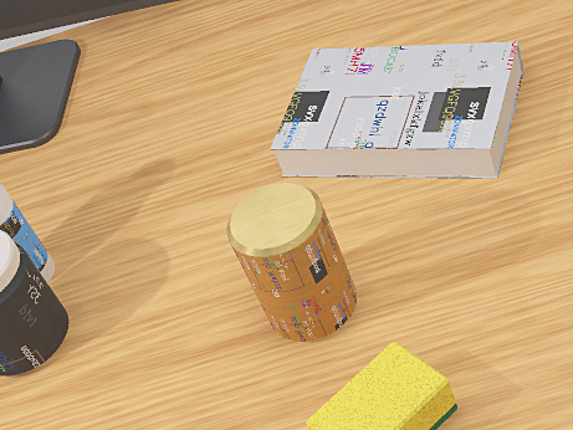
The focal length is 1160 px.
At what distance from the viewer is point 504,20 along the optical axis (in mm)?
1110

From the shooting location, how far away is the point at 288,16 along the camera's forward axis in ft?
4.003

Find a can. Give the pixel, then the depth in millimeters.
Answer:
(292,261), 840 millimeters

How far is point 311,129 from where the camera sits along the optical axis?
1.028 m

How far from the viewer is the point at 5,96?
125.5 centimetres

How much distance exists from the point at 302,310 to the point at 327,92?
25.9 centimetres

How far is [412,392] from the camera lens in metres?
0.801

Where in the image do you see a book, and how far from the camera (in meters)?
(402,112), 1.008 meters

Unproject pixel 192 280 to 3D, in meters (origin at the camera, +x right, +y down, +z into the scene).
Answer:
(-0.080, 0.056, 0.994)

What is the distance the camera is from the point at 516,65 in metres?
1.031

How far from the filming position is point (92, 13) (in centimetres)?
116.5

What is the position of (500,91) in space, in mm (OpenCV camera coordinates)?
(183, -106, 989)

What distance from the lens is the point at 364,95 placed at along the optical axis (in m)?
1.039

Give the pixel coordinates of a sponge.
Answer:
(383, 415)
